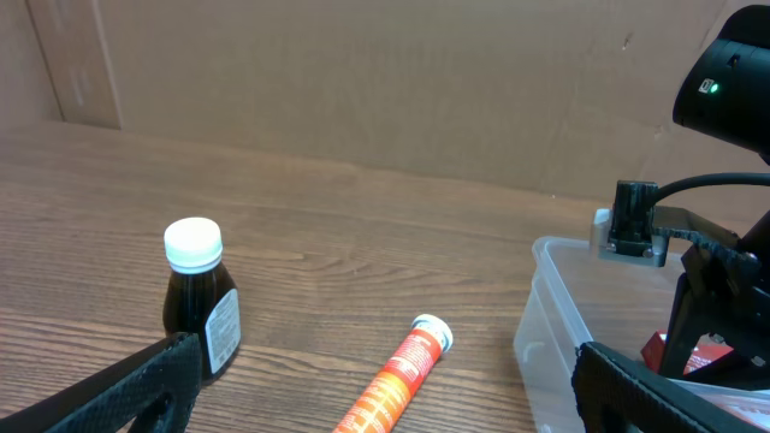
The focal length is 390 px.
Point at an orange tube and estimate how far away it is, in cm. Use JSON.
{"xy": [375, 413], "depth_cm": 22.8}
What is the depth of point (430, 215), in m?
0.505
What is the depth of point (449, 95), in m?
0.558
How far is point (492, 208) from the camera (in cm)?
54.6
